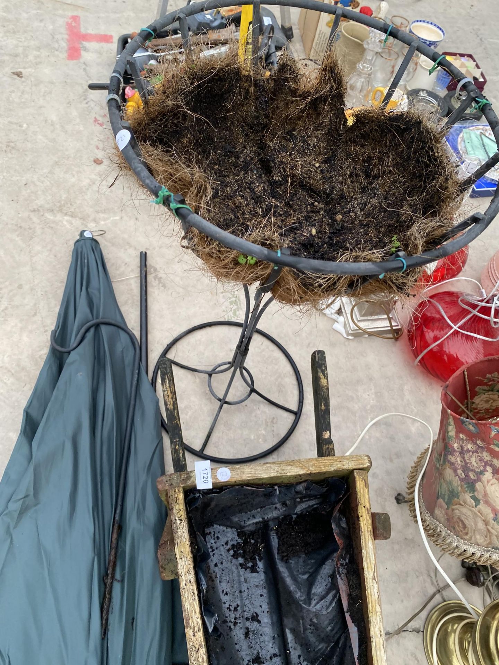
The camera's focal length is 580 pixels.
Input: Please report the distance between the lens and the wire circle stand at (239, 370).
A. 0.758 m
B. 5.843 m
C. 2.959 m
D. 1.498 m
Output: D
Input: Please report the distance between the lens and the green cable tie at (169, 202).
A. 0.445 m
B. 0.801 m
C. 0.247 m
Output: B
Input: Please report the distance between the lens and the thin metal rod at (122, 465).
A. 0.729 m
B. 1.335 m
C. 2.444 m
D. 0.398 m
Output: B
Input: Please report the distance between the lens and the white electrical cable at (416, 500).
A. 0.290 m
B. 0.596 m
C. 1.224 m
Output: C
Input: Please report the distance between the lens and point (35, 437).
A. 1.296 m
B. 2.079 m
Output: A
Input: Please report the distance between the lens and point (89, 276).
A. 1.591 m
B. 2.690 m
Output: A
